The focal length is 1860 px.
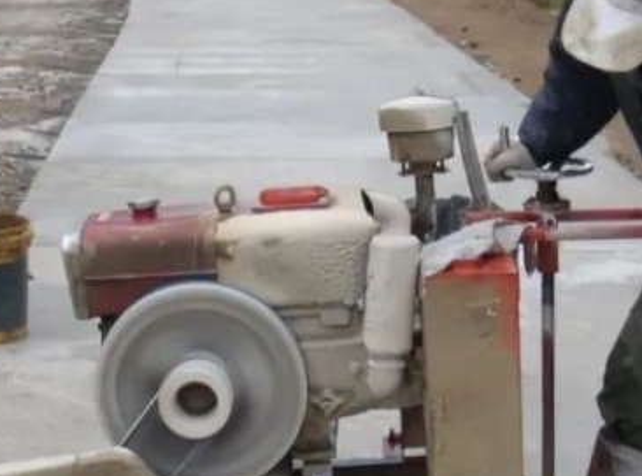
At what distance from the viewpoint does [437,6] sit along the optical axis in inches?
825

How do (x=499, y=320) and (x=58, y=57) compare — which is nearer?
(x=499, y=320)

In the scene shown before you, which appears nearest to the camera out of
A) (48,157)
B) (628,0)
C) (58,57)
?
(628,0)

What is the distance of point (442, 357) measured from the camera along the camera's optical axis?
4.23 metres

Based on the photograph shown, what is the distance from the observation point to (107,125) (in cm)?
1183

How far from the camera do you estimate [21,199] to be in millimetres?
9700

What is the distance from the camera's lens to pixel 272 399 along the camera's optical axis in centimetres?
444

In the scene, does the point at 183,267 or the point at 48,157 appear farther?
the point at 48,157

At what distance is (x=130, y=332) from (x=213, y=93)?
8.87 m

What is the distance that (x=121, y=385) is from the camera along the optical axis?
448cm

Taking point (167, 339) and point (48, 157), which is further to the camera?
point (48, 157)

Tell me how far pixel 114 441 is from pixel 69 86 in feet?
32.7

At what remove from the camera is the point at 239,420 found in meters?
4.47

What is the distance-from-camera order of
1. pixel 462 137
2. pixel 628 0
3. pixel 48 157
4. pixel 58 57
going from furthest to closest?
pixel 58 57 → pixel 48 157 → pixel 462 137 → pixel 628 0

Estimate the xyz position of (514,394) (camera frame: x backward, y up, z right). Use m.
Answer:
(-4.23, -0.35, 0.44)

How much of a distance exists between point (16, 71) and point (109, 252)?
11.3m

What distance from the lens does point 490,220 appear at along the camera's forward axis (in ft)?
14.4

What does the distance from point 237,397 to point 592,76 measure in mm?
1140

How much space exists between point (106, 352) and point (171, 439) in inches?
10.6

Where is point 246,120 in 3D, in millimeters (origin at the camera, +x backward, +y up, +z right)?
(-11987, 758, -481)

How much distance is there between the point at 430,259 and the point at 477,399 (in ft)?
1.10

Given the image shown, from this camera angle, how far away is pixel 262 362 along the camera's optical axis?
14.5 ft

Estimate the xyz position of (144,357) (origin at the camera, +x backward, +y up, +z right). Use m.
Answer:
(-4.46, -0.29, -0.42)
